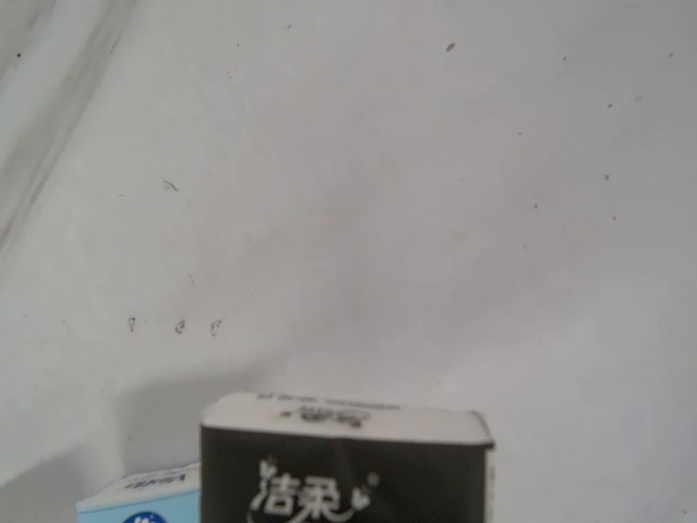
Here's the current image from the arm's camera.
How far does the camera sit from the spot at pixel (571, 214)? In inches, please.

Roughly 5.6 inches from the viewpoint.

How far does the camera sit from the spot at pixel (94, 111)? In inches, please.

Roughly 6.7 inches from the viewpoint.

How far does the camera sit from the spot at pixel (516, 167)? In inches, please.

Roughly 5.7 inches from the viewpoint.

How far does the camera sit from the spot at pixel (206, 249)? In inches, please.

Roughly 6.3 inches from the viewpoint.

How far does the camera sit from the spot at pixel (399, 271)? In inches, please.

Roughly 5.8 inches from the viewpoint.

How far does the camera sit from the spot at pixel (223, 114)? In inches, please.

Roughly 6.4 inches from the viewpoint.

